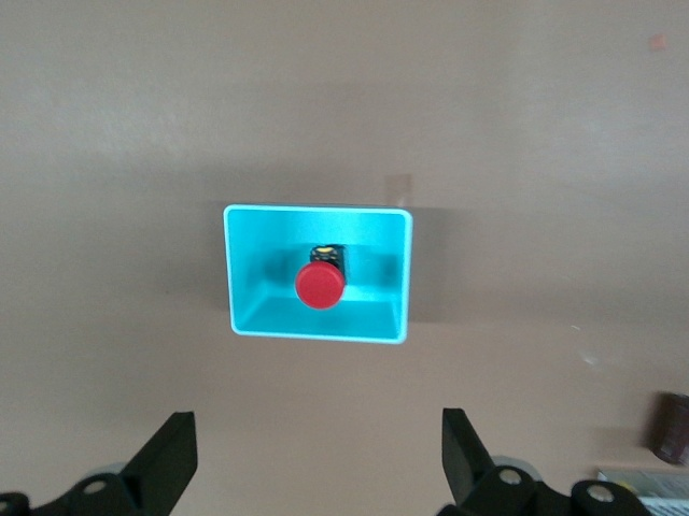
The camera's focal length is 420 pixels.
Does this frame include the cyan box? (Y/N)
Y

